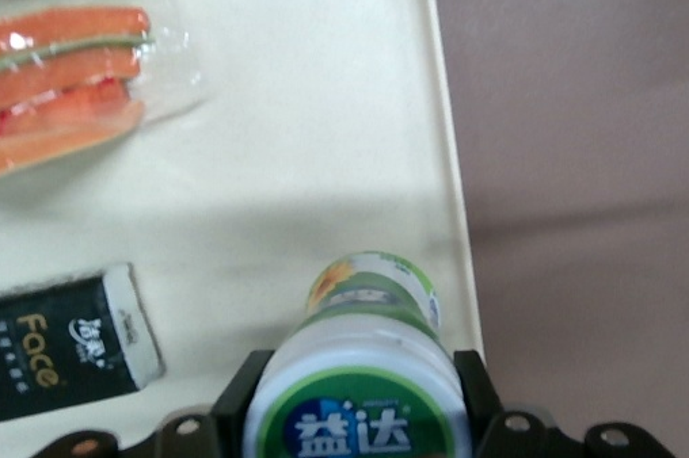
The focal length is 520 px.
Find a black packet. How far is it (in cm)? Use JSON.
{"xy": [50, 342], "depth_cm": 21.4}
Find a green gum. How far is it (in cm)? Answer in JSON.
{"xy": [370, 400], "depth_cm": 11.5}
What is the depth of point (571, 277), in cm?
24.8
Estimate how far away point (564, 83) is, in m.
0.234
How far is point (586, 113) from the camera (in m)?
0.236
